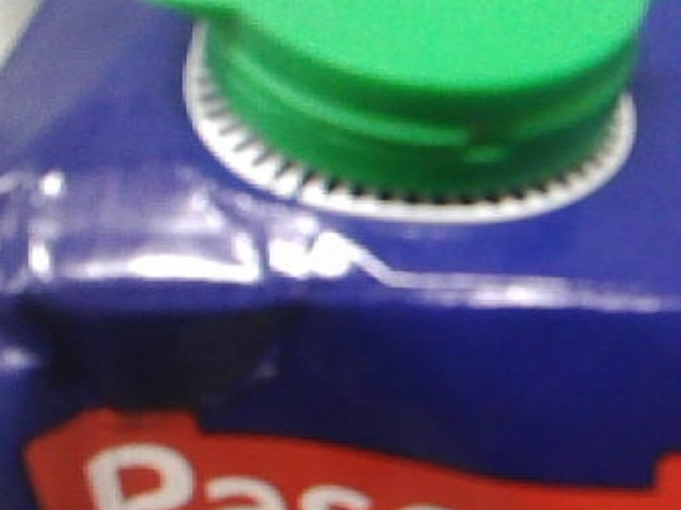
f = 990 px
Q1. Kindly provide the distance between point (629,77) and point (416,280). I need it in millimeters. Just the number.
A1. 18

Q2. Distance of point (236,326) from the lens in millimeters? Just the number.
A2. 55

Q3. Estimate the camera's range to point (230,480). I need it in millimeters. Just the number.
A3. 62

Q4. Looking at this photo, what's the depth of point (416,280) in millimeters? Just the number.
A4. 53

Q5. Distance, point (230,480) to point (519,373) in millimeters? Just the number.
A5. 20

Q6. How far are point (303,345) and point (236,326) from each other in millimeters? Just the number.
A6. 4

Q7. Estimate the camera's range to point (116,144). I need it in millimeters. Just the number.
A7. 62

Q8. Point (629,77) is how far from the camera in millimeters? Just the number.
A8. 57

